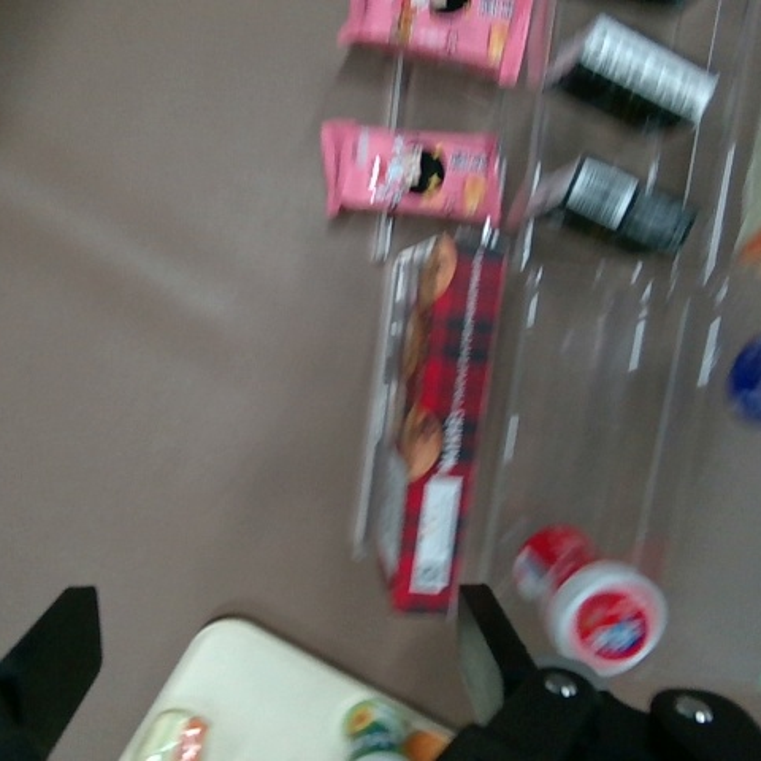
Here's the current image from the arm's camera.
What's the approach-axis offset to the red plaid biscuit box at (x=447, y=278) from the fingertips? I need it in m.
Approximately 0.22 m.
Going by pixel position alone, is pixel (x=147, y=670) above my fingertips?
No.
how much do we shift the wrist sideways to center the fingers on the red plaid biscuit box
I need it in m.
0.08 m to the right.
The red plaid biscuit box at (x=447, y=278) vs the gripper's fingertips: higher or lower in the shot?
The red plaid biscuit box at (x=447, y=278) is higher in the shot.
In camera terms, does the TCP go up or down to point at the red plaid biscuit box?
It has to go up to point at the red plaid biscuit box.
